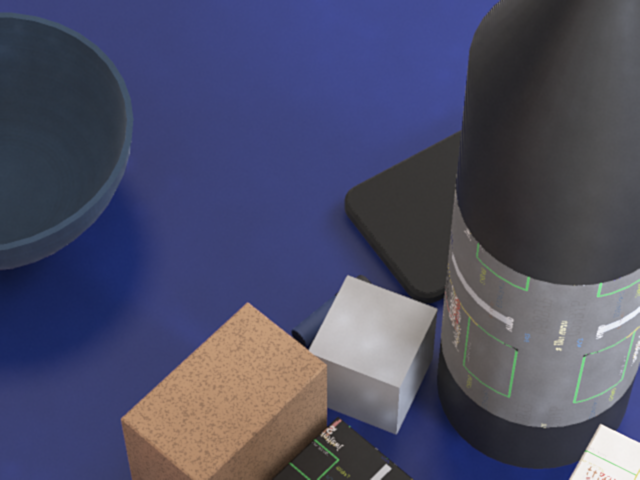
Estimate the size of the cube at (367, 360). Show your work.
Physical size ≈ 6.0 cm
Opposite edges: (347, 414), (394, 293)
Apparent size = √((394 - 347)² + (414 - 293)²) = 130 px
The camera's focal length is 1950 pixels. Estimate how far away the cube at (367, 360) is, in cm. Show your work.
Depth = focal length · physical size / apparent size = 1950 · 6.0 / 130 = 90.0 cm
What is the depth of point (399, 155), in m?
0.96
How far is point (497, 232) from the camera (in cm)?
73.0
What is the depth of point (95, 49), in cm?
92.6
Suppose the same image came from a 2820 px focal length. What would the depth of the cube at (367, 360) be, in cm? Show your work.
Depth = focal length · physical size / apparent size = 2820 · 6.0 / 130 = 130.2 cm
